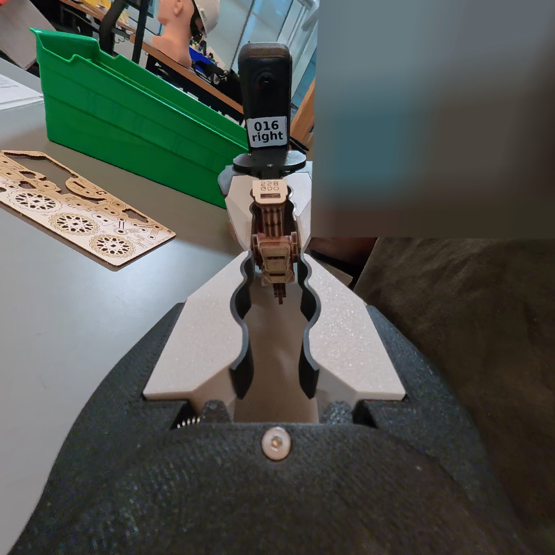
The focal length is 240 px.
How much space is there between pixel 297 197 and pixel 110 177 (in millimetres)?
262

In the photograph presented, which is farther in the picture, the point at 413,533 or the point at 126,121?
the point at 126,121

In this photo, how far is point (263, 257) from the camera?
13.3 cm

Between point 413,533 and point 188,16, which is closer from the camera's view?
point 413,533

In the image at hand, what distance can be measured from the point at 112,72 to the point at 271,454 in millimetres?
582

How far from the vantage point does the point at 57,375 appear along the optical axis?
0.434 feet

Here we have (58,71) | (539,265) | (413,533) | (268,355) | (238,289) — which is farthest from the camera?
(58,71)

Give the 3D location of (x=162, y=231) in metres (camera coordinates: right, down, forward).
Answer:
(-0.128, -0.051, 0.272)

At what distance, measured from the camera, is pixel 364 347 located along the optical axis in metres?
0.08

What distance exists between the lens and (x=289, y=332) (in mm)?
256

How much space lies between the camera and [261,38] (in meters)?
5.04

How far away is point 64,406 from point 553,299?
0.893 ft

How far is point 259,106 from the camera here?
22.4cm

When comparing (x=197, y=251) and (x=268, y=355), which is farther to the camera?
(x=197, y=251)

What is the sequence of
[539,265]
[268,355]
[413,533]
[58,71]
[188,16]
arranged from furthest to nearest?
[188,16] > [58,71] > [268,355] > [539,265] > [413,533]

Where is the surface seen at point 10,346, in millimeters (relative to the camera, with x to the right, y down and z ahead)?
(-143, 37, 132)

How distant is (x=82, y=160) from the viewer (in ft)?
0.99

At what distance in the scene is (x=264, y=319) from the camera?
0.25m

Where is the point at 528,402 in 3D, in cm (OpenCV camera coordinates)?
(14.4, 7.2, 13.6)

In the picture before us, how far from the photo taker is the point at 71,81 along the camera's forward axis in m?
0.26

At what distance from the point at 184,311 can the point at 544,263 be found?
0.21 m

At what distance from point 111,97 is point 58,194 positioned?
13.5cm

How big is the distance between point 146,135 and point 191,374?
0.35m
